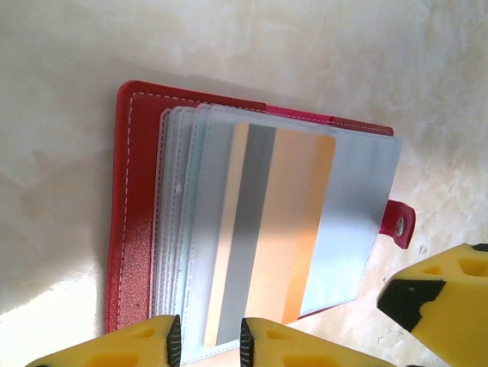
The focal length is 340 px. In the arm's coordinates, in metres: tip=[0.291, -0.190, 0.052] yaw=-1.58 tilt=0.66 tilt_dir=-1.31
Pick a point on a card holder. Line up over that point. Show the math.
Card holder: pixel (133, 216)
Where the gripper would land: (159, 287)
Error right in the image: about -0.007 m
Error up in the image: about 0.027 m
Image right, in the arm's axes = (cos(yaw), sin(yaw)) = (cos(-1.58), sin(-1.58)) = (-0.009, -1.000)
Image up, in the arm's axes = (-sin(yaw), cos(yaw)) = (1.000, -0.009)
Move = error right * image right + error up * image up = -0.007 * (-0.009, -1.000) + 0.027 * (1.000, -0.009) = (0.027, 0.007) m
New position = tip + move = (0.291, -0.190) + (0.027, 0.007) = (0.318, -0.183) m
Length of the move = sqrt(0.027^2 + 0.007^2) = 0.028 m
Lined up to begin with (within 0.02 m)? 0.028 >= 0.02, so no
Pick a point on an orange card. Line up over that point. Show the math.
Orange card: pixel (283, 223)
Where the gripper would land: (159, 287)
Error right in the image: about 0.052 m
Error up in the image: about 0.015 m
Image right, in the arm's axes = (cos(yaw), sin(yaw)) = (cos(-1.58), sin(-1.58)) = (-0.009, -1.000)
Image up, in the arm's axes = (-sin(yaw), cos(yaw)) = (1.000, -0.009)
Move = error right * image right + error up * image up = 0.052 * (-0.009, -1.000) + 0.015 * (1.000, -0.009) = (0.015, -0.052) m
New position = tip + move = (0.291, -0.190) + (0.015, -0.052) = (0.306, -0.242) m
Length of the move = sqrt(0.015^2 + (-0.052)^2) = 0.054 m
Lined up to begin with (within 0.02 m)? 0.054 >= 0.02, so no
